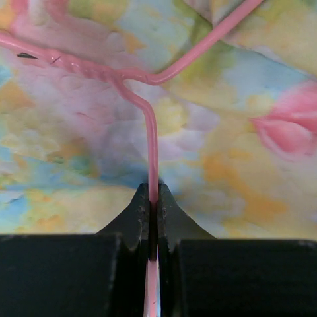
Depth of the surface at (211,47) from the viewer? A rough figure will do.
11 cm.
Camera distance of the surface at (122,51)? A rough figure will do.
10 cm.
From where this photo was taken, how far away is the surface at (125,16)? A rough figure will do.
9 cm.
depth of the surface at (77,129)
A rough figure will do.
11 cm.
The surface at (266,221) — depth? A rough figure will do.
13 cm.
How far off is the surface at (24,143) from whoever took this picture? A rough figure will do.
11 cm.
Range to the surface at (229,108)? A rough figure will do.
11 cm.
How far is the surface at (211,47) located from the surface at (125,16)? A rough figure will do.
4 cm.
